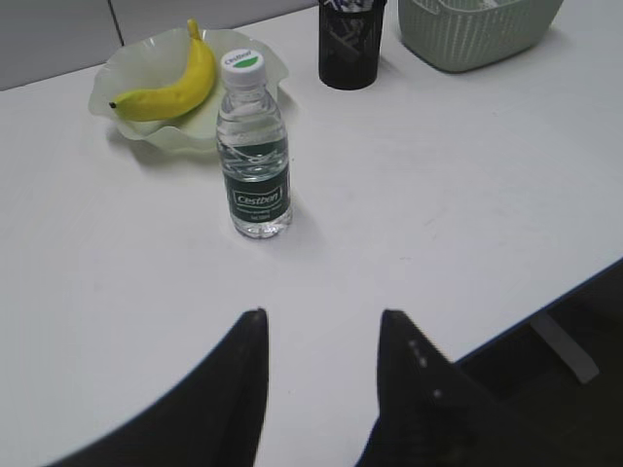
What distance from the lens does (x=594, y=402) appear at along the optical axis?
3.336 ft

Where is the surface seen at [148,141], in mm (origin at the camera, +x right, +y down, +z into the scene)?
(-168, -75, 495)

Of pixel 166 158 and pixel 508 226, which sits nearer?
pixel 508 226

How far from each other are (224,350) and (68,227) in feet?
1.393

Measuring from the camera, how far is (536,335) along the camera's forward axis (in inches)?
43.98

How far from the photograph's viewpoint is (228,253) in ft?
1.439

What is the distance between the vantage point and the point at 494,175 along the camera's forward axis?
505 millimetres

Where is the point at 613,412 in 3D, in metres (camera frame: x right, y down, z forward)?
(0.629, 0.412, 1.004)

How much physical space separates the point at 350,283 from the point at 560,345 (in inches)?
33.86

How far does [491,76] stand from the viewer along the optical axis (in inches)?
24.62

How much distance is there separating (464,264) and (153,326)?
10.74 inches

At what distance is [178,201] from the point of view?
1.580 ft

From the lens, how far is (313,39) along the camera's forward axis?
0.690 metres

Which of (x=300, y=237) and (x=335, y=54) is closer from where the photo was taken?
(x=300, y=237)

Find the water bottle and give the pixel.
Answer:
(253, 145)

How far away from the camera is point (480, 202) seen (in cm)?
47.9

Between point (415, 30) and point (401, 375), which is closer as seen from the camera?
point (401, 375)

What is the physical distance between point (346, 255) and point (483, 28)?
0.336m
